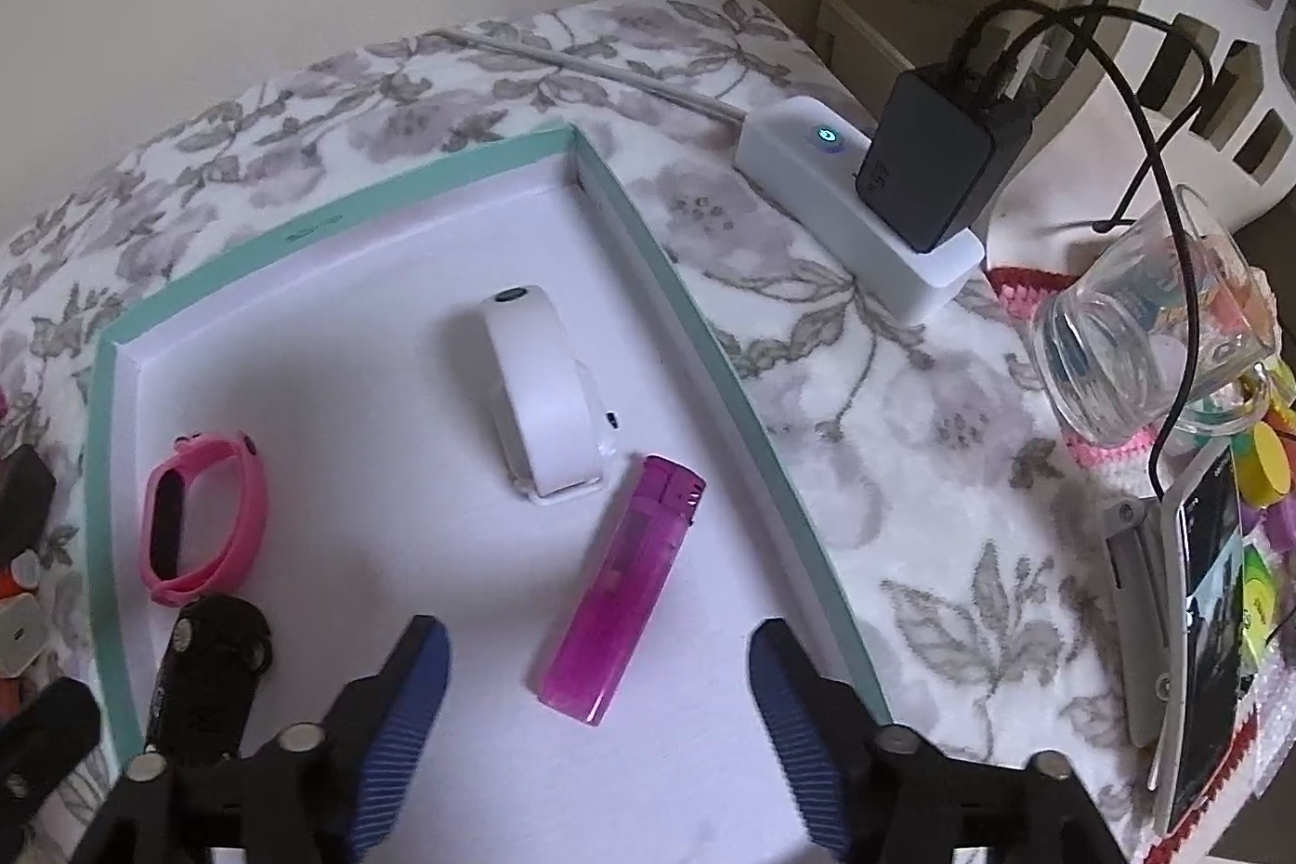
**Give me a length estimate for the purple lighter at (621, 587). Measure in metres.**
0.078

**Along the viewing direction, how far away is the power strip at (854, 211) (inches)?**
7.4

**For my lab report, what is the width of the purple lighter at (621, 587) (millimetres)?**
18

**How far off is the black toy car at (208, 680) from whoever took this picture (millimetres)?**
136

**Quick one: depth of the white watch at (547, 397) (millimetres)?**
140

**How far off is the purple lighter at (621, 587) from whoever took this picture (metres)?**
0.158

